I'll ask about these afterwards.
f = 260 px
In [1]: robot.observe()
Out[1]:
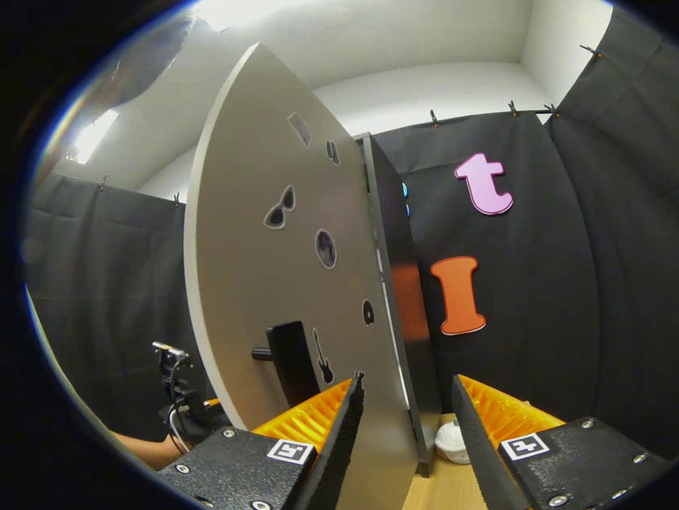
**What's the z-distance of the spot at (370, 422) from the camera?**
Roughly 253 mm

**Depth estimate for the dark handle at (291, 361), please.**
Roughly 136 mm

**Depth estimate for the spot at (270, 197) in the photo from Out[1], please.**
Roughly 201 mm

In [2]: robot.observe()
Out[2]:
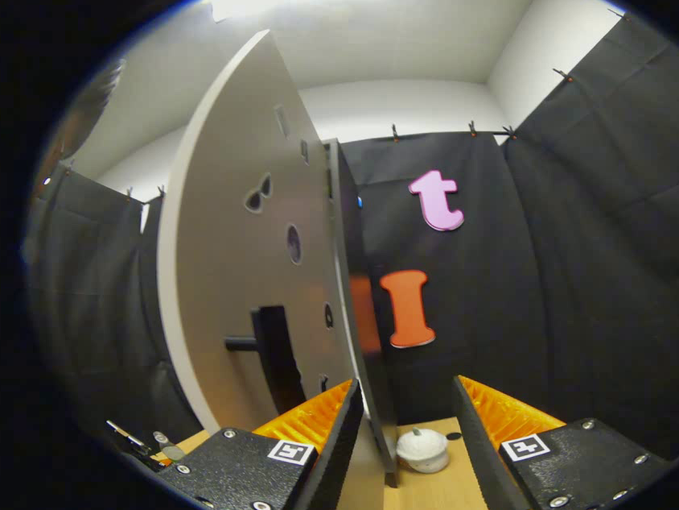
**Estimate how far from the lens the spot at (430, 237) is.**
Roughly 793 mm

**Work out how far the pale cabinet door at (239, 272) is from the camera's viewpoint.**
Roughly 160 mm

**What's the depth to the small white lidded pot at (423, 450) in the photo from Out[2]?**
Roughly 380 mm

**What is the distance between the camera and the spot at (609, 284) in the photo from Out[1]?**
Roughly 455 mm

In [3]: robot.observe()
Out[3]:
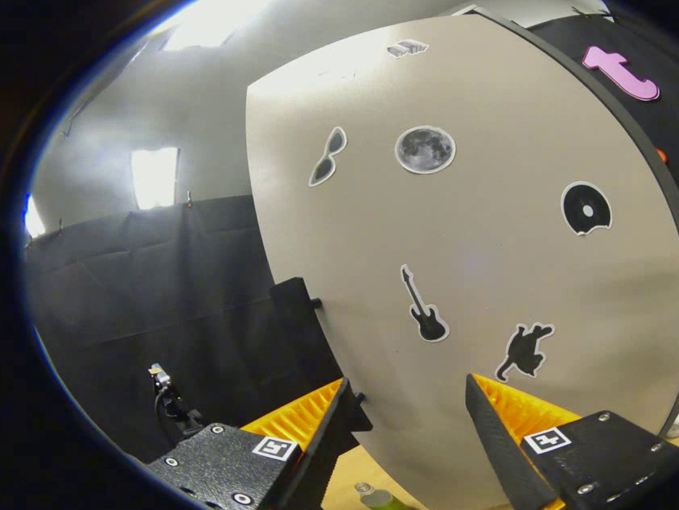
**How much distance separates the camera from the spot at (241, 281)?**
Roughly 868 mm

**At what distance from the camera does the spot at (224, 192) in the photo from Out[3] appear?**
Roughly 988 mm

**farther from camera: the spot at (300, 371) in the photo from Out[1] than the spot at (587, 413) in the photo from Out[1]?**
No

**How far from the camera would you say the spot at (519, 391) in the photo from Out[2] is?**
Roughly 599 mm

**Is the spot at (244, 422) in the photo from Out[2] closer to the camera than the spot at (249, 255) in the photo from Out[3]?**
Yes

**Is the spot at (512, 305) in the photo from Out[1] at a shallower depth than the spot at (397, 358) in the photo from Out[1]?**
No

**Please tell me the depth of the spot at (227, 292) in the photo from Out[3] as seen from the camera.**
Roughly 895 mm

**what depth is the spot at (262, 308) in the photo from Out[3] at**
Roughly 825 mm

